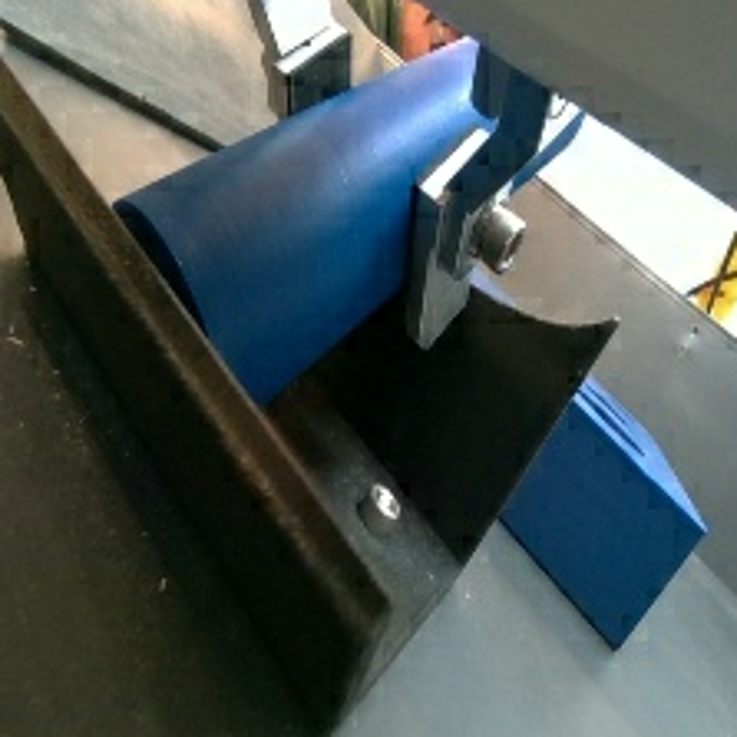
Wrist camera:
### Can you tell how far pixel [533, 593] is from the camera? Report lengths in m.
0.196

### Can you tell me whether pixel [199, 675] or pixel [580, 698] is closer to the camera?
pixel [199, 675]

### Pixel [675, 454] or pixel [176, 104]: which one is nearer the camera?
pixel [176, 104]

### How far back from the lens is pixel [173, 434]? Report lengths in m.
0.091

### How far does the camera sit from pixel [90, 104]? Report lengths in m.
0.256

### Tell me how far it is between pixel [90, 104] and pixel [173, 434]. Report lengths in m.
0.226

